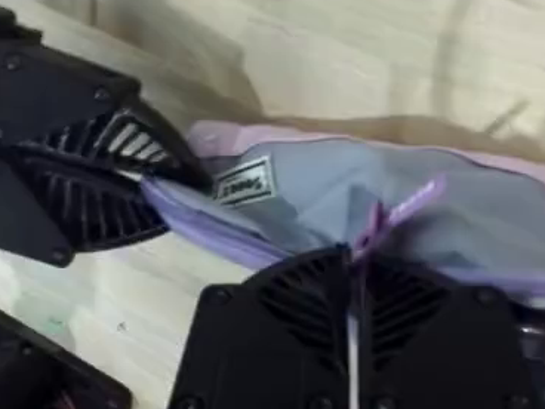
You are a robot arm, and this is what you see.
Prompt: Roughly how far is the surface at column 116, row 74 from the surface at column 265, row 220 in the actual scene?
Response: 9.4 centimetres

Prompt: Measure how far the surface at column 468, row 261 and the surface at column 59, row 169 are from each other.
Response: 17.9 centimetres

Prompt: Looking at this photo, is the surface at column 468, row 261 or the surface at column 59, row 169 farther from where the picture was taken?
Response: the surface at column 59, row 169

Prompt: Let me know the depth of the surface at column 345, row 45.
Response: 26.5 centimetres

